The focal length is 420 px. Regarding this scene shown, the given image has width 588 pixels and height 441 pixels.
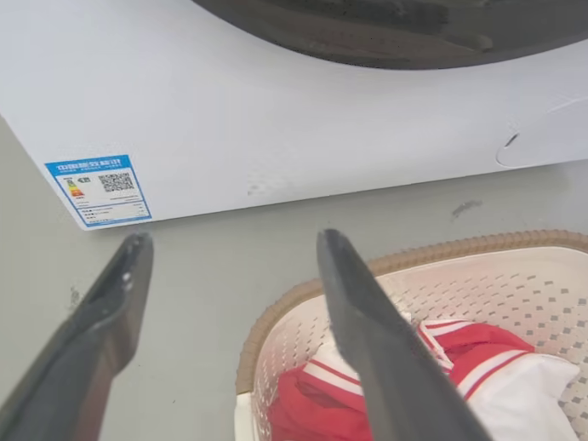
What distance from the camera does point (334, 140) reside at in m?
0.384

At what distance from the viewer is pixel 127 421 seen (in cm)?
36.3

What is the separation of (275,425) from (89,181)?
0.864 feet

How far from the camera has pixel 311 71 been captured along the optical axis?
0.303 meters

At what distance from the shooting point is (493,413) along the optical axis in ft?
1.123

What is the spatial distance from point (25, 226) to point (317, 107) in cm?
36.6

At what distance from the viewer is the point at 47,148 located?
12.12 inches

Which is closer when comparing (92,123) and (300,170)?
(92,123)

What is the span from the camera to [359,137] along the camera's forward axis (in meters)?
0.391

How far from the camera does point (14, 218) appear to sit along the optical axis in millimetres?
459

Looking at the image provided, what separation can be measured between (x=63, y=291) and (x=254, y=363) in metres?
0.279

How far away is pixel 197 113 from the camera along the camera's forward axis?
316mm

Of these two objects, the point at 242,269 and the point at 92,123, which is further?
the point at 242,269

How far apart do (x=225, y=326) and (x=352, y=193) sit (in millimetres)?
218

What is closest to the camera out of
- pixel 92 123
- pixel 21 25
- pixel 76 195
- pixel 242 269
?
pixel 21 25

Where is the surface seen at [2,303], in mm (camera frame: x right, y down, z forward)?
(-309, 89, 407)

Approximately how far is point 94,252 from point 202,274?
0.416ft

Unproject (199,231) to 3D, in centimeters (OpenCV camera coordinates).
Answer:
(-10.9, 1.3, 46.9)

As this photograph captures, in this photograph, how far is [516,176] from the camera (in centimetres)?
54.3

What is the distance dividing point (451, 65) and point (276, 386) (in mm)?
273

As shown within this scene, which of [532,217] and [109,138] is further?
[532,217]

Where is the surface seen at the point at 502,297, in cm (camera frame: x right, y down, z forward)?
(17.5, 6.5, 37.0)

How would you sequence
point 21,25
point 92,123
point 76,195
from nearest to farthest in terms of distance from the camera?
point 21,25 < point 92,123 < point 76,195
